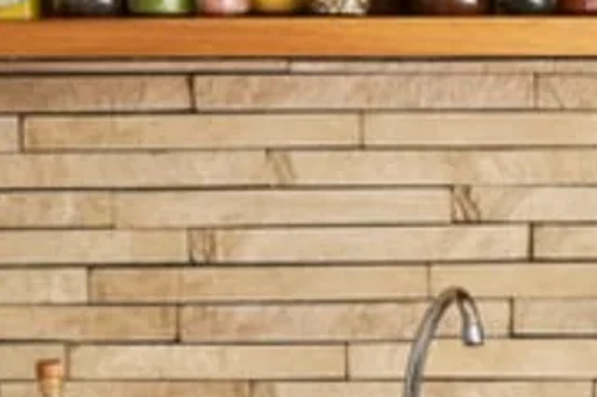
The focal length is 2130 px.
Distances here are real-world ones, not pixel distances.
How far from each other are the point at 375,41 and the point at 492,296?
1.41 feet

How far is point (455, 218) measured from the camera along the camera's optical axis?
2.74 metres

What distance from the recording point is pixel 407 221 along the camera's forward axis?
2.74 meters

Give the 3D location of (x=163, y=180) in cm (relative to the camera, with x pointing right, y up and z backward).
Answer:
(-17, 2, -276)

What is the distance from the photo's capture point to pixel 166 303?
2758 mm

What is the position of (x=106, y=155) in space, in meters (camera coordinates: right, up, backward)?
(-0.25, 0.05, -2.76)

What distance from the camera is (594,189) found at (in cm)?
272

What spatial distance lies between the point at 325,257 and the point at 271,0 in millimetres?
366

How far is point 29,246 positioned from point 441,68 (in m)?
0.58

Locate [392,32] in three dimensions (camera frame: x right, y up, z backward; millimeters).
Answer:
(110, 193, -2478)

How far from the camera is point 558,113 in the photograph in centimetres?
272

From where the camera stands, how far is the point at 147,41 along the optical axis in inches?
99.0

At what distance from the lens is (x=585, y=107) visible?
107 inches

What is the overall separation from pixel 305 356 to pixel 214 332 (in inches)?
4.8

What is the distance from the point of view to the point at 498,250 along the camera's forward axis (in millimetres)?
2731

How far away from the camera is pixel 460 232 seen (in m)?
2.74

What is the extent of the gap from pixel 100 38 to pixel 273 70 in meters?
0.30

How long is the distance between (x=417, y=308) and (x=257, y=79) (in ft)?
1.18
